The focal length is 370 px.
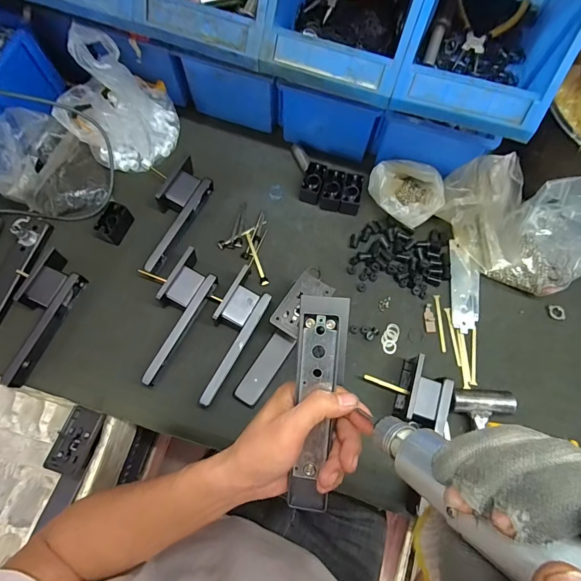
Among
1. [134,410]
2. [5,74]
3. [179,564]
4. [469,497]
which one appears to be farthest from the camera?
[5,74]

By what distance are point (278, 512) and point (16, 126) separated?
2.173ft

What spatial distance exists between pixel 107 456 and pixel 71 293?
0.774 feet

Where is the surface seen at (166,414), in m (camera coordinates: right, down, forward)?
(-0.164, 0.166, 0.473)

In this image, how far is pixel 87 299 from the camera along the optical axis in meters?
0.524

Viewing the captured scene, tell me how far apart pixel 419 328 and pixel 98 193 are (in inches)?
20.40

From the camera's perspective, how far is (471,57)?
1.577 feet

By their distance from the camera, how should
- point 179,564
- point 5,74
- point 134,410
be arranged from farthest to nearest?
point 5,74
point 134,410
point 179,564

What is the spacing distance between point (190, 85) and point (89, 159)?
0.196 metres

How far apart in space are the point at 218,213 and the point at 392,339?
1.046 ft

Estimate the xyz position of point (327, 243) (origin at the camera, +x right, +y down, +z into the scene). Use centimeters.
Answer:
(5.5, -6.8, 56.3)

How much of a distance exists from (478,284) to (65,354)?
0.592m

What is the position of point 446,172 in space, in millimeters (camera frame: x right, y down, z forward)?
(226, -168, 556)

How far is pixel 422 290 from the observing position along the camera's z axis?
1.752 ft

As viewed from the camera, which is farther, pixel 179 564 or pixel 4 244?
pixel 4 244

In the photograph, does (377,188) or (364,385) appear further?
(377,188)

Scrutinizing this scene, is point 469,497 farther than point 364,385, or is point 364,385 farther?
point 364,385

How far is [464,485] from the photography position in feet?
0.543

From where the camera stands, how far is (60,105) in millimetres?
528

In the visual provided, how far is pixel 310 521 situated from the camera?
510 mm

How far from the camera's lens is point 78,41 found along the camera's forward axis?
46.2 cm

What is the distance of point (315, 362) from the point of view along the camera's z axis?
1.025ft

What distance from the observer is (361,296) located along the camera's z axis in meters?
0.532
